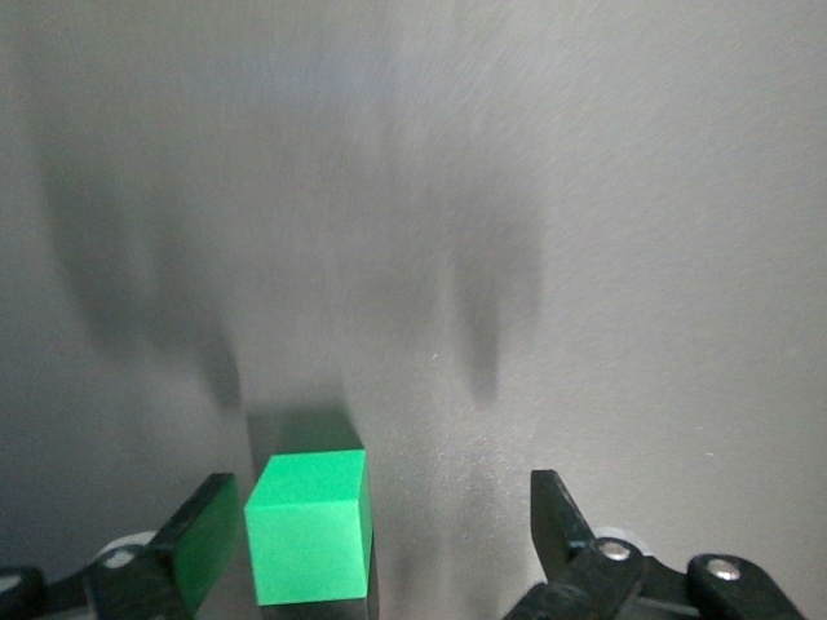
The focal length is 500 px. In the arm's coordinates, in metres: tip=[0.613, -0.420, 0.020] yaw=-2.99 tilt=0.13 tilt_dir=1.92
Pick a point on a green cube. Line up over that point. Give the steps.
Green cube: pixel (312, 526)
Spot straight below the gripper: (388, 468)
Gap right in the image: about -0.021 m
Gap up in the image: about 0.006 m, after correcting for the viewing angle (in raw pixels, the point is below the landing spot)
Image right, in the arm's axes = (cos(yaw), sin(yaw)) = (cos(-2.99), sin(-2.99)) = (-0.989, -0.151)
Image up, in the arm's axes = (-sin(yaw), cos(yaw)) = (0.151, -0.989)
Move = gap right * image right + gap up * image up = -0.021 * (-0.989, -0.151) + 0.006 * (0.151, -0.989) = (0.022, -0.003) m
New position = tip + move = (0.613, -0.420) + (0.022, -0.003) = (0.635, -0.423) m
Distance to move = sqrt(0.022^2 + (-0.003)^2) = 0.022 m
Lined up before the move (within 0.02 m)? 0.022 >= 0.02, so no
